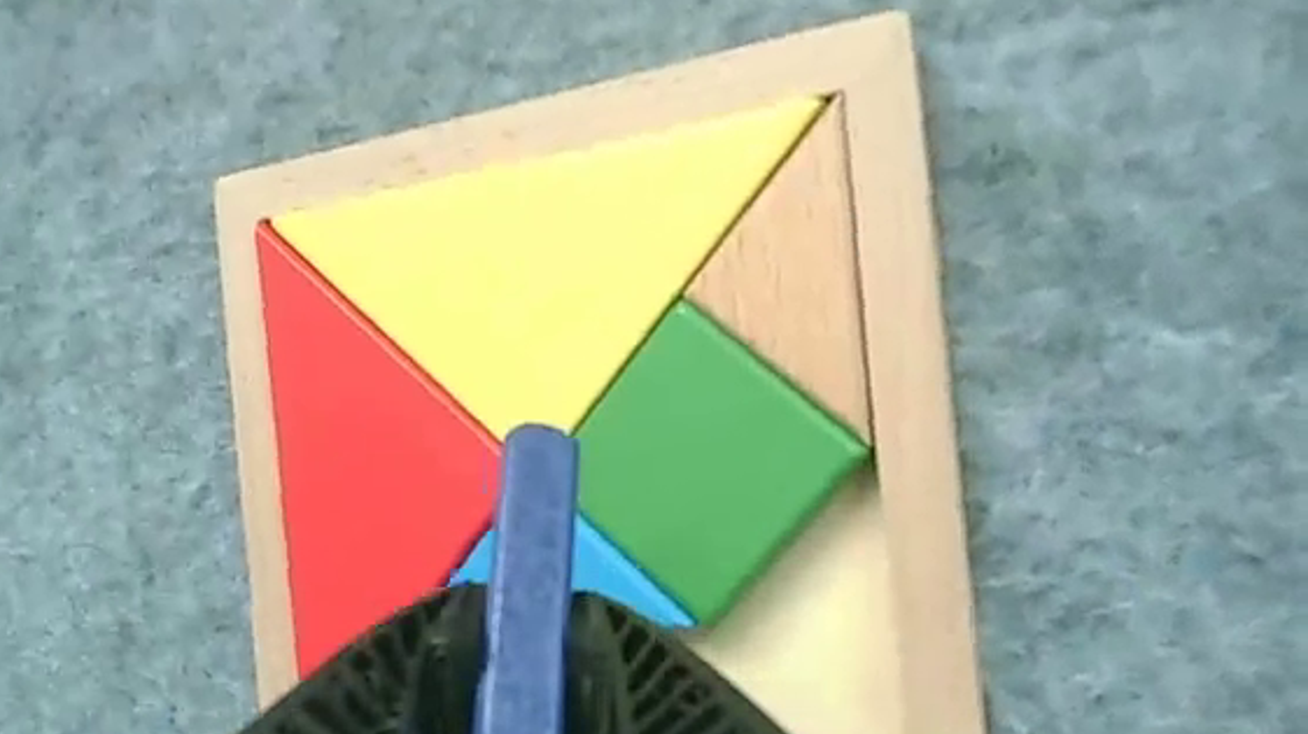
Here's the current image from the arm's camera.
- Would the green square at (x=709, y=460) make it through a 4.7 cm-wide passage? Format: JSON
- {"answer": true}
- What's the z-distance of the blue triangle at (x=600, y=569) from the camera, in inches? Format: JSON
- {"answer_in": 6.3}
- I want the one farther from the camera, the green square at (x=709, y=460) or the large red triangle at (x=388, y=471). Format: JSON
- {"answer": "large red triangle"}
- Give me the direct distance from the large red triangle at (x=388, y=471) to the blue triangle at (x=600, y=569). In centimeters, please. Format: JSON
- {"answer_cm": 4.1}
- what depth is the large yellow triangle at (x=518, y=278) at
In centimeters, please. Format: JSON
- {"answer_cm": 16.3}
